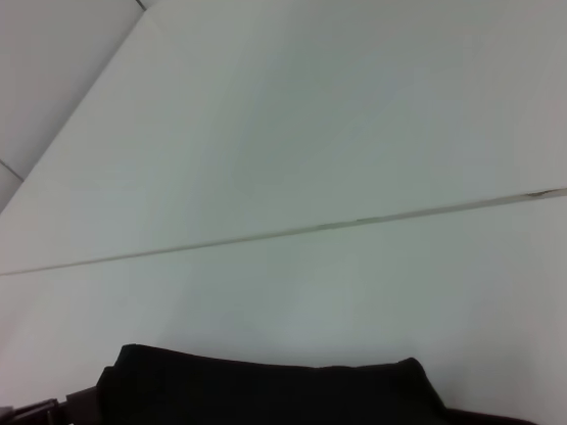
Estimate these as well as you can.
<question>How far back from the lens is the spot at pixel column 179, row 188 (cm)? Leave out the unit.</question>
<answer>59.8</answer>
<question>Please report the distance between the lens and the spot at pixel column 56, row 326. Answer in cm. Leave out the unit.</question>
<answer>55.5</answer>
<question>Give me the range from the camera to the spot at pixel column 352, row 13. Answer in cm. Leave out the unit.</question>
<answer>63.5</answer>
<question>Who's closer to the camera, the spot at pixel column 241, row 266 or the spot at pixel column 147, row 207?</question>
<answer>spot at pixel column 241, row 266</answer>
